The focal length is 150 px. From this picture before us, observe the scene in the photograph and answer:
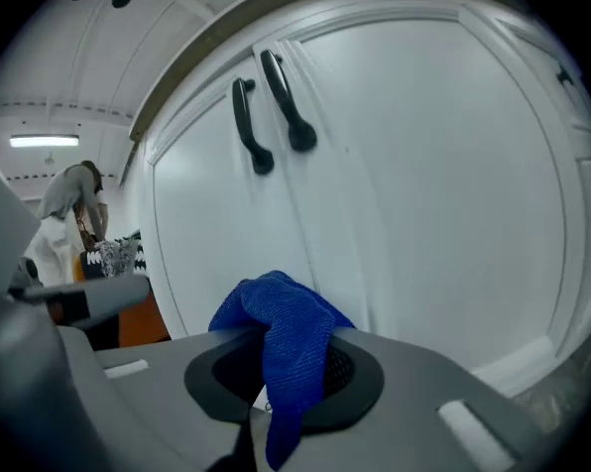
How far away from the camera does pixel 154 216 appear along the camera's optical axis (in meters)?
0.195

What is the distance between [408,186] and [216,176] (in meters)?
0.159

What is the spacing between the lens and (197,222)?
149 millimetres

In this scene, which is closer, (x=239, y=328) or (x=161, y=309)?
(x=239, y=328)

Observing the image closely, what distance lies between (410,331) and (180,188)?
272 millimetres

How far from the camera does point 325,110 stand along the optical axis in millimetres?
87

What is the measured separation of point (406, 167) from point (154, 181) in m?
0.337

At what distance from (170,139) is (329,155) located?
0.252 metres

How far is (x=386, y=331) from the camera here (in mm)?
85

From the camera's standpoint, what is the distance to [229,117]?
124 millimetres

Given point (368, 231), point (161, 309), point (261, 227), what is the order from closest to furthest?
point (368, 231) < point (261, 227) < point (161, 309)

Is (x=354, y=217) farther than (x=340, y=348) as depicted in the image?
Yes

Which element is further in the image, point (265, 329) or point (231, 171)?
point (231, 171)

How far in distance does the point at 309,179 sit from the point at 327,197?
0.017m

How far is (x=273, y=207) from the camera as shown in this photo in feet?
0.355

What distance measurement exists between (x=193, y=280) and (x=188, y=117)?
0.223 m

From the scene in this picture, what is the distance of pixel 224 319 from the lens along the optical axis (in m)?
0.082

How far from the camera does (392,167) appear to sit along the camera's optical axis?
0.258 ft

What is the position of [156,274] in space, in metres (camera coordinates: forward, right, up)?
(0.206, -0.253, -0.067)

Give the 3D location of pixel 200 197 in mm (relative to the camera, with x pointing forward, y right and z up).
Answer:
(145, -103, 43)

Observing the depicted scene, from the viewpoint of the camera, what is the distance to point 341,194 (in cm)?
9.1

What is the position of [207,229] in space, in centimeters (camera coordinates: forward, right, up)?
(14.3, -9.1, 0.7)

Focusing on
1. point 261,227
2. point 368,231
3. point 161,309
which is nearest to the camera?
point 368,231
